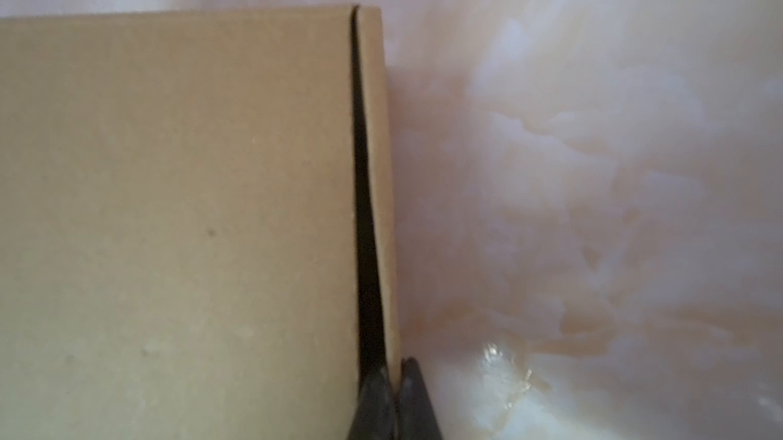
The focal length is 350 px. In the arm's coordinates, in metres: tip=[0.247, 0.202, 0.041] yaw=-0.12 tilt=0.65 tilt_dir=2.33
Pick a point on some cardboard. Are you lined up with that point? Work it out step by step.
Cardboard: at (146, 169)
Spot straight below the gripper: (438, 325)
Offset right in the image: about -0.059 m
Offset up in the image: about 0.054 m
Image right, in the arm's axes = (cos(yaw), sin(yaw)) = (cos(-0.12), sin(-0.12)) = (0.993, -0.120)
Image up, in the arm's axes = (-sin(yaw), cos(yaw)) = (0.120, 0.993)
Move = offset right * image right + offset up * image up = -0.059 * (0.993, -0.120) + 0.054 * (0.120, 0.993) = (-0.052, 0.061) m
Goal = tip + move = (0.247, 0.202) + (-0.052, 0.061) = (0.195, 0.263) m
Distance to move = sqrt((-0.052)^2 + 0.061^2) = 0.080 m
Lined up (within 0.02 m)? 0.080 >= 0.02, so no
